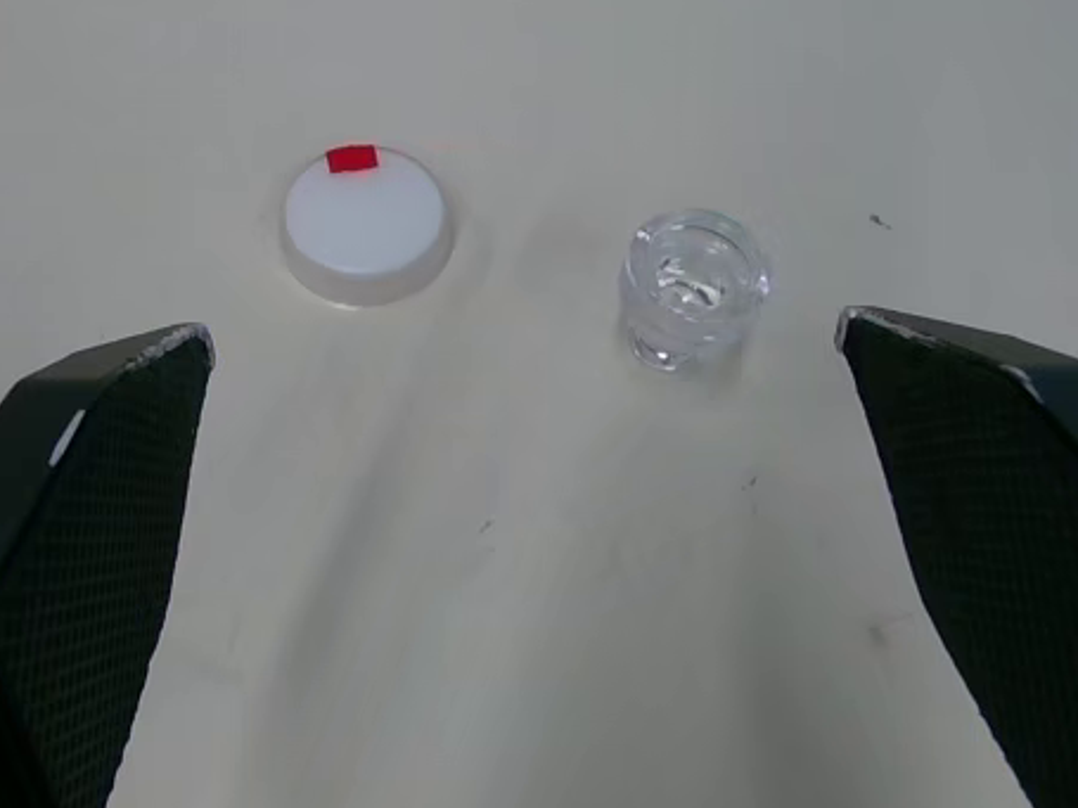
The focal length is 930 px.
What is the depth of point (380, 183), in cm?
21.1
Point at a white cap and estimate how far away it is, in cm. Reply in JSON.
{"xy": [368, 233], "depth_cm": 20.5}
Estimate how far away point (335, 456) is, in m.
0.184
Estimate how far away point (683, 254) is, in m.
0.209
